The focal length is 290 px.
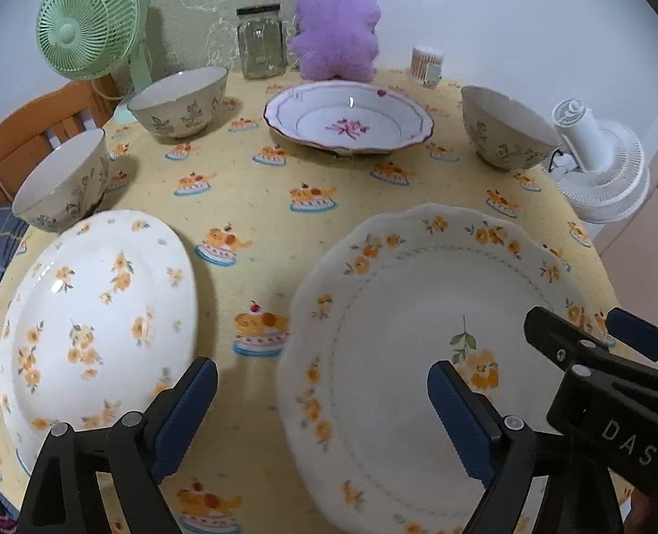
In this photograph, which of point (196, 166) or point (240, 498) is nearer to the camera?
point (240, 498)

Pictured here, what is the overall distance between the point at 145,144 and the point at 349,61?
1.061 feet

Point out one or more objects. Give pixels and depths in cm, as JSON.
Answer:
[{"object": "round floral plate", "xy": [99, 319], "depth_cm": 15.8}, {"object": "pink-rimmed plate", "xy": [348, 117], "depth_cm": 30.9}, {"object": "scalloped plate", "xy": [410, 352], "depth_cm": 15.6}]

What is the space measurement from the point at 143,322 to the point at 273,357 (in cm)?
9.1

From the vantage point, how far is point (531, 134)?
262 millimetres

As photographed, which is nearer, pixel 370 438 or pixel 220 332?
pixel 370 438

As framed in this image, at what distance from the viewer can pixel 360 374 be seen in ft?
0.473

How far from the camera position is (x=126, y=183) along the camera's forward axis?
252 millimetres

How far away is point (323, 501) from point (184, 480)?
0.288 feet

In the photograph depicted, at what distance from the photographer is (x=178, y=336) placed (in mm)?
132

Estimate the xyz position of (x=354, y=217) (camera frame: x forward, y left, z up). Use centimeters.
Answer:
(22.3, -2.0, 3.9)

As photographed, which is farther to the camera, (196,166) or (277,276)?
(196,166)

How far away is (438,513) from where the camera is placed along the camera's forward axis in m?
0.102

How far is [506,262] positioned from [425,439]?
0.133 m

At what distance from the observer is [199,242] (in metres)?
0.207

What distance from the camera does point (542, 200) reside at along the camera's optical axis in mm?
259

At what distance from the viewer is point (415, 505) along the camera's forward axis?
4.13 inches

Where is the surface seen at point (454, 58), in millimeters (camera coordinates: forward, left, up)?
(435, -262, 435)
